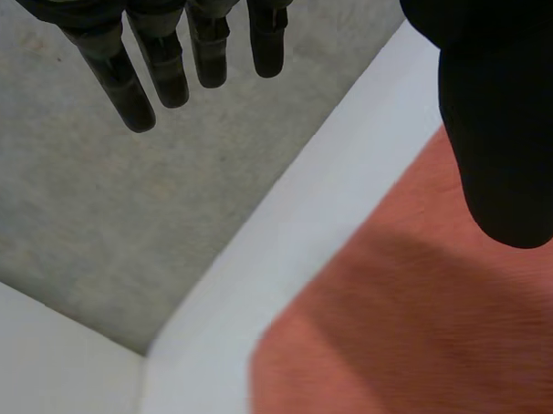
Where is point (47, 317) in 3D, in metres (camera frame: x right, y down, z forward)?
(-0.347, 0.168, 0.539)

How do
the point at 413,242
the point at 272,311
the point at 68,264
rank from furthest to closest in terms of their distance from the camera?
the point at 68,264 → the point at 272,311 → the point at 413,242

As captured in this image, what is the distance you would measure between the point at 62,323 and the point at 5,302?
3.22 inches

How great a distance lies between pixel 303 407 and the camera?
23.1 cm

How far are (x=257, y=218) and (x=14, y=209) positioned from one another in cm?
37.1

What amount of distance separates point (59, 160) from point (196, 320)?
1.051 ft

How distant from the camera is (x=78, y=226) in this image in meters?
0.569

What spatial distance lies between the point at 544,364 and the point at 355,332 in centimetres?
11.3

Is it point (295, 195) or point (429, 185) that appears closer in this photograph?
point (429, 185)

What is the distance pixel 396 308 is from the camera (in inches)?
8.94

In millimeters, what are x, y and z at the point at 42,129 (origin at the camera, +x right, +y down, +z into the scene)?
(-349, -116, 533)

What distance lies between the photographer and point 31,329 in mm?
498

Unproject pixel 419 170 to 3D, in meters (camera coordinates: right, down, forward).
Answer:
(0.122, -0.031, 0.306)

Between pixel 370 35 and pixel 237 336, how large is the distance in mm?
562

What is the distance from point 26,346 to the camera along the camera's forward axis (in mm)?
466

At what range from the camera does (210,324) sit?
465mm

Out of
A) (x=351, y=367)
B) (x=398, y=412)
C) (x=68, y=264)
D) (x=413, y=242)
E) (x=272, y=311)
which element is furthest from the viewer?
(x=68, y=264)

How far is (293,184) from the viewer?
0.554 meters

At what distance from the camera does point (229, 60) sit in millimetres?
587

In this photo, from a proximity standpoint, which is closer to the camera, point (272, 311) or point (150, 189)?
point (272, 311)

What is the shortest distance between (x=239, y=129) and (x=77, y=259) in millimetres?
341

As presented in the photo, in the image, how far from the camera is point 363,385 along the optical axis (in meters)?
0.206

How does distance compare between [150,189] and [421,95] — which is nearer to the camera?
[421,95]
